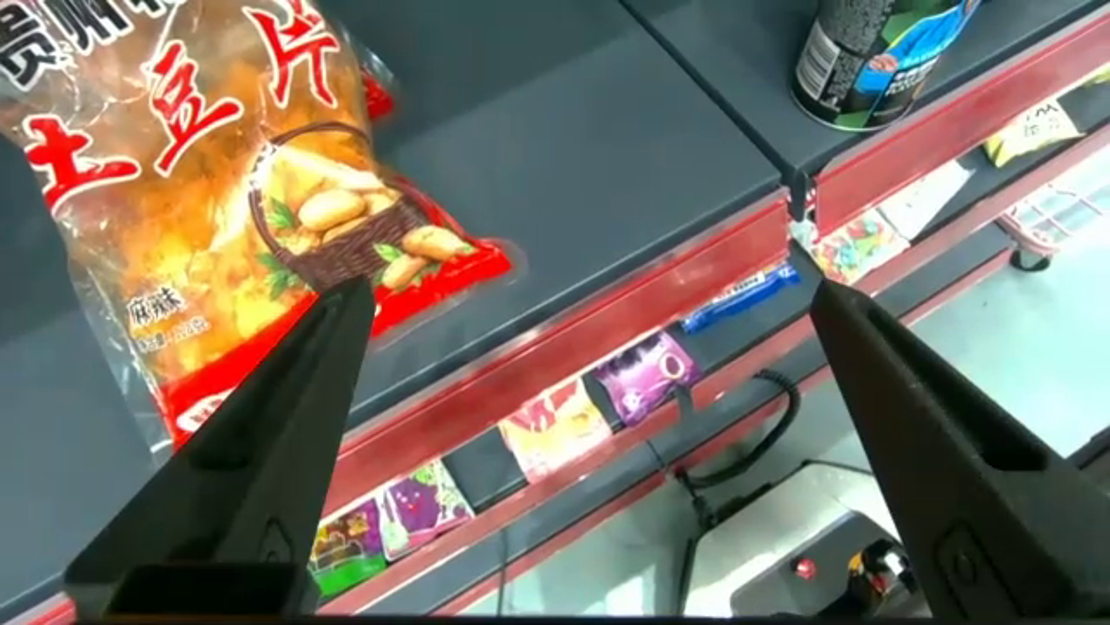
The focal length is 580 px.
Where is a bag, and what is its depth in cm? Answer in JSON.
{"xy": [226, 191], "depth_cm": 23.4}
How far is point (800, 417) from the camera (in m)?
1.14
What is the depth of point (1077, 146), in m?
0.80
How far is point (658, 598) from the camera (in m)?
1.04
